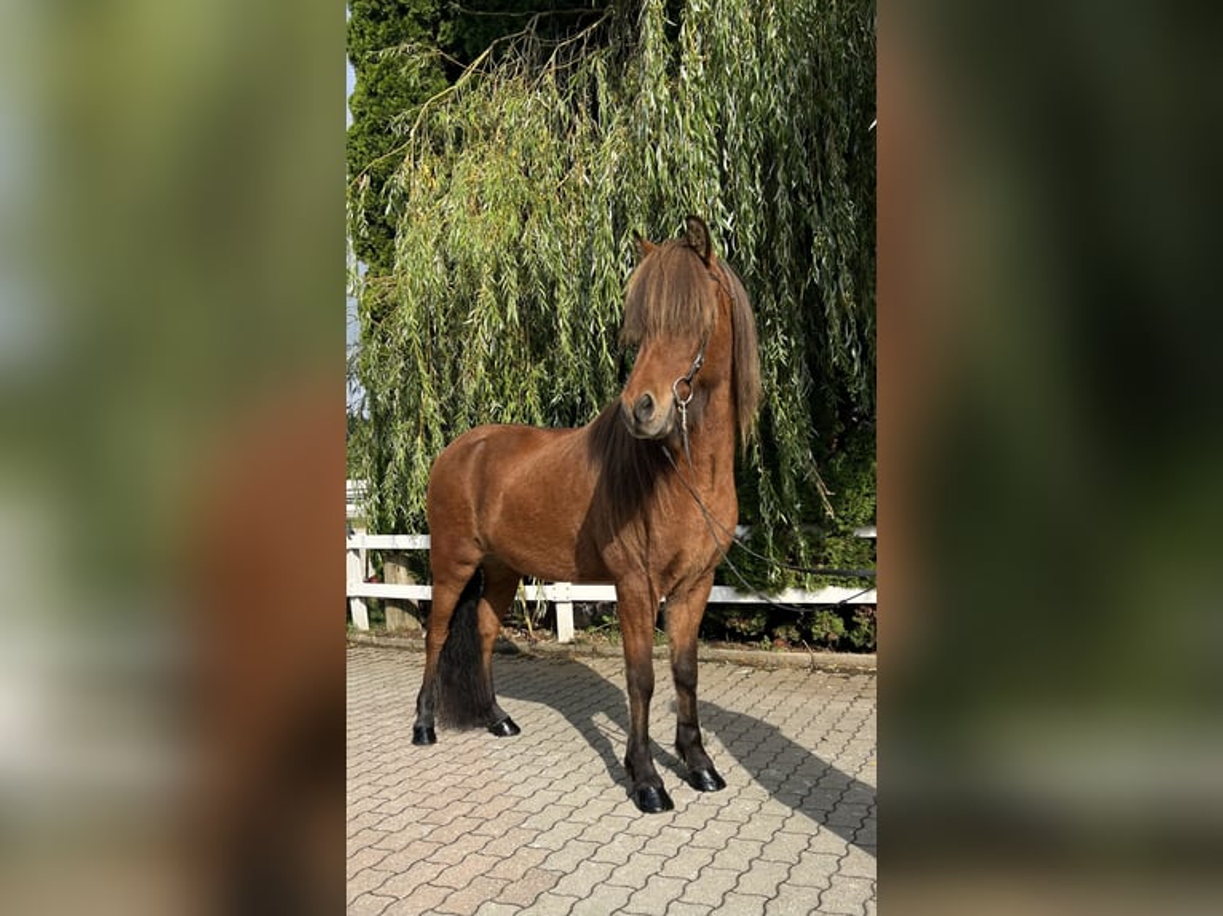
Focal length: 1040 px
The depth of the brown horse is 3.5 m.
